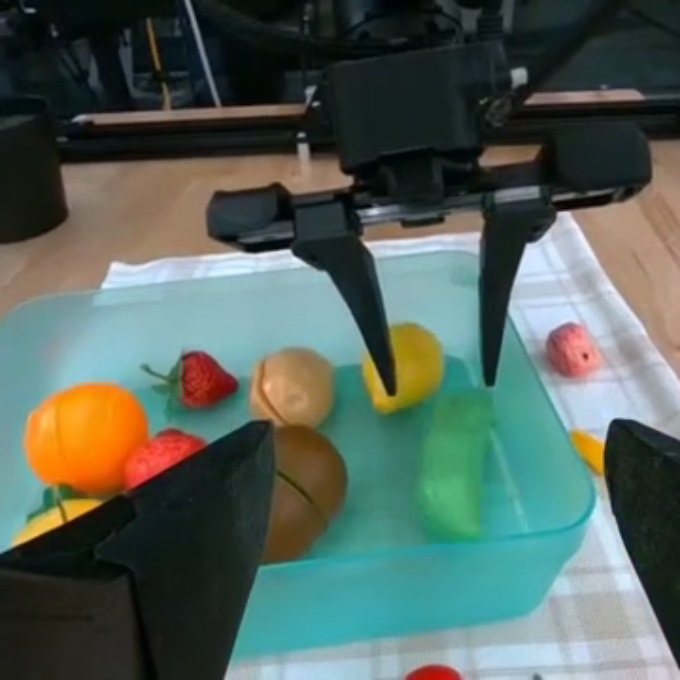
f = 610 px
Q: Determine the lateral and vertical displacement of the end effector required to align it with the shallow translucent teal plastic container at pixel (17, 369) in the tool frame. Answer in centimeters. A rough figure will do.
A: 20 centimetres to the left / 6 centimetres down
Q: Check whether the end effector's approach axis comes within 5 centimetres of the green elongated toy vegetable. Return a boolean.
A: False
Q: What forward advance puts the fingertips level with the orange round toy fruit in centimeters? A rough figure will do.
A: 15 centimetres
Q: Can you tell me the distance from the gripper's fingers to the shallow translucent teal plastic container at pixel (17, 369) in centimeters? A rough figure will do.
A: 28 centimetres
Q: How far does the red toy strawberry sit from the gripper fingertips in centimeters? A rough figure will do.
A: 25 centimetres
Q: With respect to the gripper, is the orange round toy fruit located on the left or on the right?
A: Left
